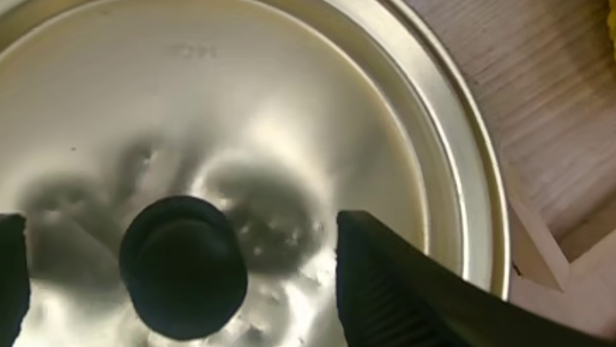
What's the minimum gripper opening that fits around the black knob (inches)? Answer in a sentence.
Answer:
A gripper closing on the black knob needs an opening of about 1.0 in.
